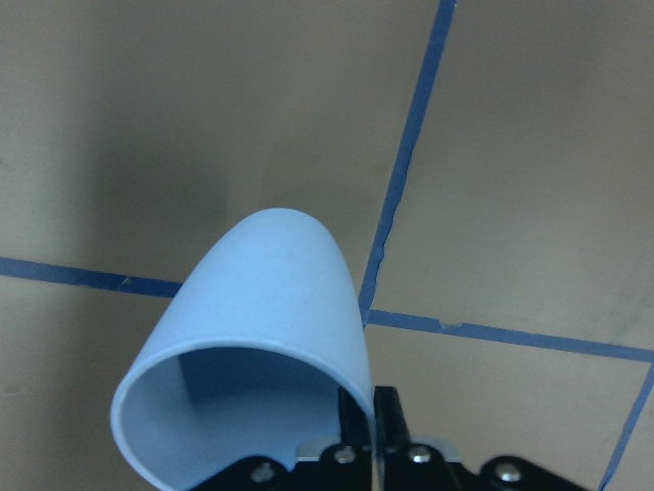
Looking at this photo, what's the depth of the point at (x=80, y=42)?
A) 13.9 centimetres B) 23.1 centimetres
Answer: B
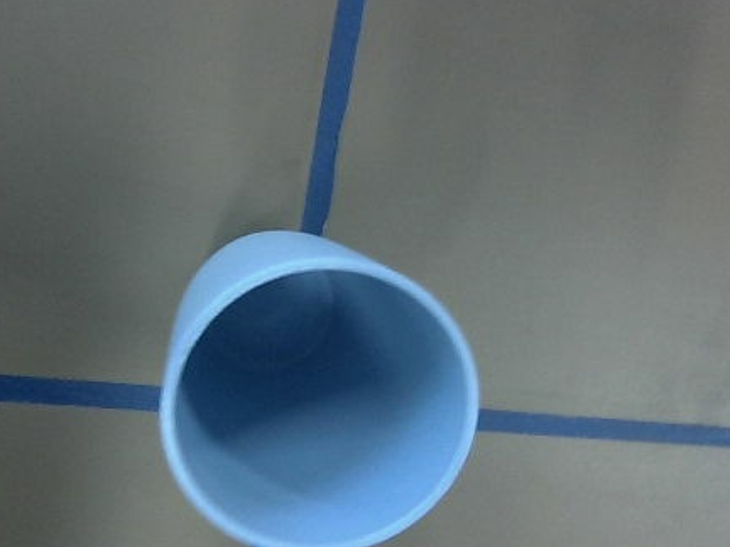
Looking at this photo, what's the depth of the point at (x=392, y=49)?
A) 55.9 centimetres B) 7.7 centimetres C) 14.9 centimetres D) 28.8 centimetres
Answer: D
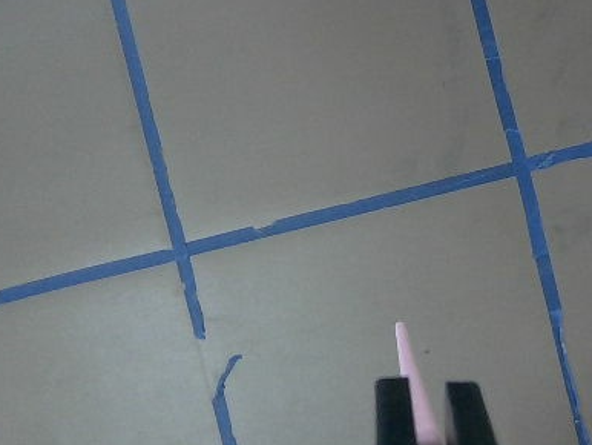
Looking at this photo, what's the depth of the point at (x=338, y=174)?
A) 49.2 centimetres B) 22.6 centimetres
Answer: A
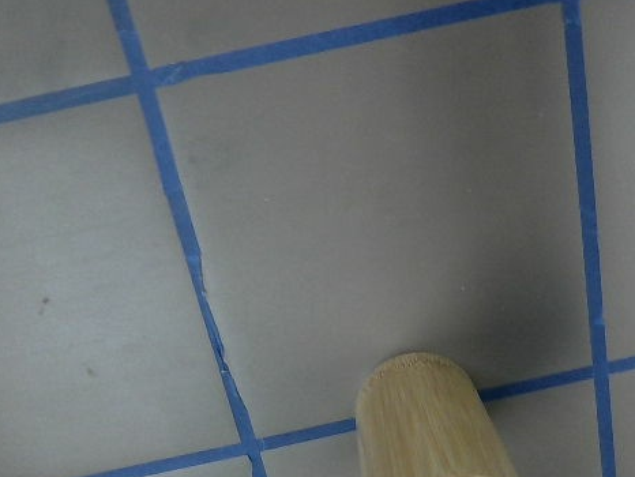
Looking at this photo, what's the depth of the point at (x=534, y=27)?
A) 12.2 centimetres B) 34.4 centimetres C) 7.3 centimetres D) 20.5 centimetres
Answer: B
